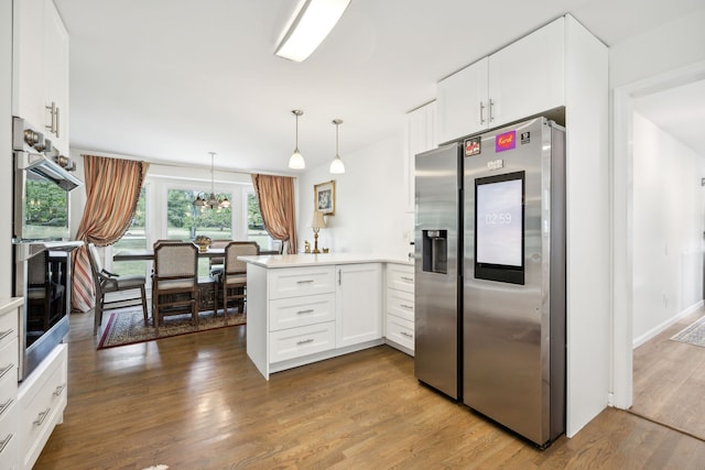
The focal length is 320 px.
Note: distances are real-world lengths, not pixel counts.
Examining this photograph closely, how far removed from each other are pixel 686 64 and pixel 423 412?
2577mm

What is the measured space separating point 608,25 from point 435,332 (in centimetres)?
219

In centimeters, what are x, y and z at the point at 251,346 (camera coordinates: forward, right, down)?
(288, -91, 101)

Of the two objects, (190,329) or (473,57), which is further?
(190,329)

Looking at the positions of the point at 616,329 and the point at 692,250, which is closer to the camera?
the point at 616,329

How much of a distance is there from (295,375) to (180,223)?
4.33 meters

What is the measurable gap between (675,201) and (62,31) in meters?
6.10

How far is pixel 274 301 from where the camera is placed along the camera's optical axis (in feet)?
8.26

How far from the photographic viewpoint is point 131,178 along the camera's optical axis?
5078 millimetres

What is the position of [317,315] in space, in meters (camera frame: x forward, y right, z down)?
(2.75, -0.30, 0.69)

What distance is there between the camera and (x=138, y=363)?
2799mm

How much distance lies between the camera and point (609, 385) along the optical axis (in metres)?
2.12

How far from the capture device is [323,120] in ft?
11.5

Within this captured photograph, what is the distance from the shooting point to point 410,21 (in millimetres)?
1885

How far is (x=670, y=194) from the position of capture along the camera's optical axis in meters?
3.77

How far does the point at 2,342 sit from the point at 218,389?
1.43 m

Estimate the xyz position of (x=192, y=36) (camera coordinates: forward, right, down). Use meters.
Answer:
(2.03, -1.02, -1.27)

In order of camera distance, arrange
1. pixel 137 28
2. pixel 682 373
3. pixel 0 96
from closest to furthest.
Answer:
pixel 0 96 → pixel 137 28 → pixel 682 373

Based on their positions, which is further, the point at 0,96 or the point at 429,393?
the point at 429,393

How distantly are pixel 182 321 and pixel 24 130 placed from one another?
3163 mm

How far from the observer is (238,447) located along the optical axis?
1.72 m

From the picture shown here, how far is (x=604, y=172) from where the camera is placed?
208cm

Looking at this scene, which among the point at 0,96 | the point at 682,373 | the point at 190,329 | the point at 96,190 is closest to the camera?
the point at 0,96
